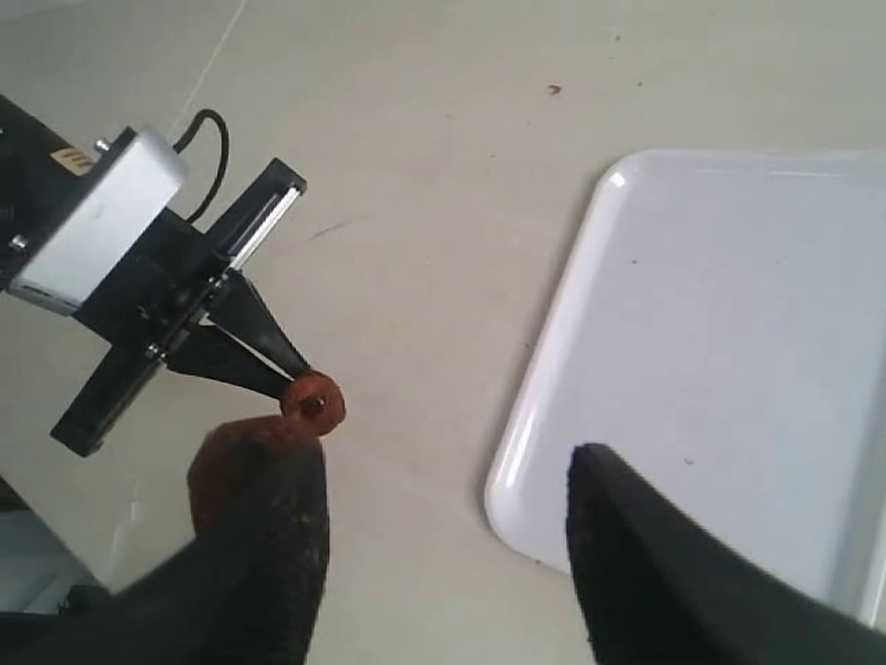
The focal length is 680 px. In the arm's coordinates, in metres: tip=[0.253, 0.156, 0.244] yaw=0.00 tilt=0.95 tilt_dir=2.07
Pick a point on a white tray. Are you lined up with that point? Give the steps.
White tray: at (712, 345)
Where the gripper would land if lowered vertically: (748, 583)
Error right in the picture ~ 0.002 m
Error up in the picture ~ 0.121 m
Picture right, in the arm's axes = (cos(yaw), sin(yaw)) = (cos(0.00), sin(0.00)) = (1.000, 0.000)
Picture up, in the arm's axes = (-sin(yaw), cos(yaw)) = (0.000, 1.000)
Move = error right * picture right + error up * picture up = 0.002 * (1.000, 0.000) + 0.121 * (0.000, 1.000) = (0.002, 0.121) m
Goal = tip + move = (0.253, 0.156) + (0.002, 0.121) = (0.255, 0.277) m
Distance to move = sqrt(0.002**2 + 0.121**2) = 0.121 m
Lined up (within 0.02 m)? 0.121 >= 0.02, so no
